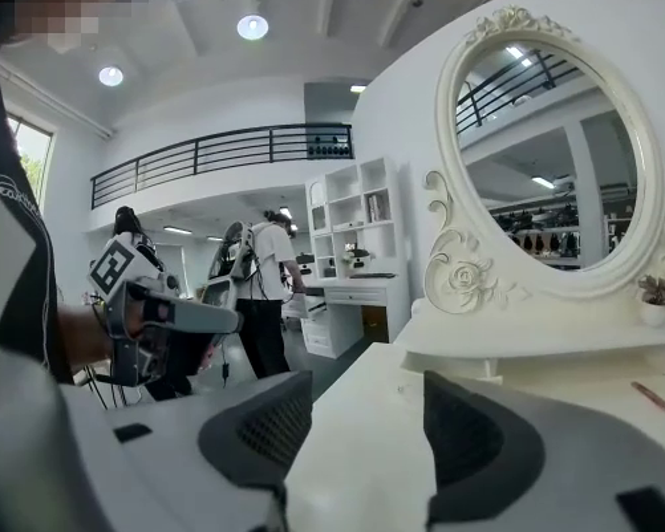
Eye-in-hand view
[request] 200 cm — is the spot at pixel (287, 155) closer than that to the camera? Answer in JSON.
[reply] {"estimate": false}
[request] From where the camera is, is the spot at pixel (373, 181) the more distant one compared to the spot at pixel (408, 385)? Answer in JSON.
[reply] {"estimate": true}
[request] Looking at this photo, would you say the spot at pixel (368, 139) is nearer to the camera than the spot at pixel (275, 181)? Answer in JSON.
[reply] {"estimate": true}
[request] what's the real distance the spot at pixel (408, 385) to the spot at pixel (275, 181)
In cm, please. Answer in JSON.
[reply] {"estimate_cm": 380}
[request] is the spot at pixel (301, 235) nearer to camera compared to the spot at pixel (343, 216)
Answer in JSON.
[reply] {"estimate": false}
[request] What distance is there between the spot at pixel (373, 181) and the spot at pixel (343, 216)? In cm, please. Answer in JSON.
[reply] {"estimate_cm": 50}
